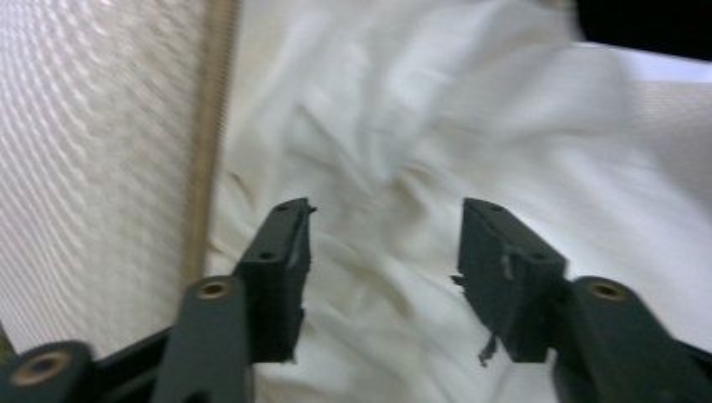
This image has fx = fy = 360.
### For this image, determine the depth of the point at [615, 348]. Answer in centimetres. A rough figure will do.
5

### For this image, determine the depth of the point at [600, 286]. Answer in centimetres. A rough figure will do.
6

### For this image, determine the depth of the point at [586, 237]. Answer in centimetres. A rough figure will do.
23

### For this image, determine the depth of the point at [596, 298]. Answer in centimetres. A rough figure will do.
6

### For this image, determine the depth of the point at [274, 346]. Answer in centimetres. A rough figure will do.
8

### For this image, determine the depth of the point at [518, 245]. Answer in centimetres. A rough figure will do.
7

